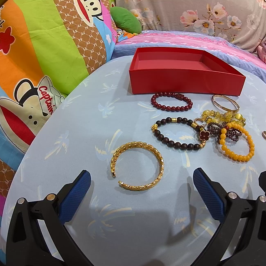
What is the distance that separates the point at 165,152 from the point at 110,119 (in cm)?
9.9

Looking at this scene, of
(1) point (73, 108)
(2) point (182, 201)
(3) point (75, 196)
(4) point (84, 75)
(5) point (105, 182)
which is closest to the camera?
(3) point (75, 196)

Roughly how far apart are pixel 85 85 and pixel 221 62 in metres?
0.369

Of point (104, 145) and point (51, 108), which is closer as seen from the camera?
point (104, 145)

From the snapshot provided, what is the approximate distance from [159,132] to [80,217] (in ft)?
0.450

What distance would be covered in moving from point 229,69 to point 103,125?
0.311 m

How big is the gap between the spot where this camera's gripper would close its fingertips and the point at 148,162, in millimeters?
11

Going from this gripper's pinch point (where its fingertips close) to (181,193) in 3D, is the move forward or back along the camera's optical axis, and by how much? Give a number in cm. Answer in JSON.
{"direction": "back", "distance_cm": 2.3}

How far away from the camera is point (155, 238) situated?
0.269 feet

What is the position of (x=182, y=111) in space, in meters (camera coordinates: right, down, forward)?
(0.077, -0.035, 0.186)

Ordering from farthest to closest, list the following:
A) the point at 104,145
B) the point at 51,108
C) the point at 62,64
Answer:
the point at 51,108 > the point at 62,64 > the point at 104,145

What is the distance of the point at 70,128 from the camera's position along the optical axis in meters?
0.191

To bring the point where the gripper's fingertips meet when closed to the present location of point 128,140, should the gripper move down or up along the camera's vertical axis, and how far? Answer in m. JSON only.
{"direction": "up", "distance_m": 0.026}

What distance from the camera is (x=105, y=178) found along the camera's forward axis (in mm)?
129

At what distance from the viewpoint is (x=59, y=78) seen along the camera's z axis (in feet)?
0.872

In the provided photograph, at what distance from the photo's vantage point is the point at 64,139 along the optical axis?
177 mm

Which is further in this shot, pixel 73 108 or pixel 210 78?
pixel 73 108

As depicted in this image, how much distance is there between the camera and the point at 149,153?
14.5 centimetres

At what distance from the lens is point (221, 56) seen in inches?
14.83

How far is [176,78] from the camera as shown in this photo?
194 millimetres

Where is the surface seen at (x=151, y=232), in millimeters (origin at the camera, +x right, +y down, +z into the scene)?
(15, 89, 86)

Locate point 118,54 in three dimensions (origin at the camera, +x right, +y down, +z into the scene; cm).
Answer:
(-7.7, -37.2, 51.1)

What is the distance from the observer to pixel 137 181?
0.123 metres

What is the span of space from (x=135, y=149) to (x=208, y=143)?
9.3 centimetres

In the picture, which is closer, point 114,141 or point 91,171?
point 91,171

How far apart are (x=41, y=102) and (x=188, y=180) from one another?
0.341 m

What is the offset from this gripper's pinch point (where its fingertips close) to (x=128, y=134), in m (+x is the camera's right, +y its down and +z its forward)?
(-0.013, -0.034, 0.038)
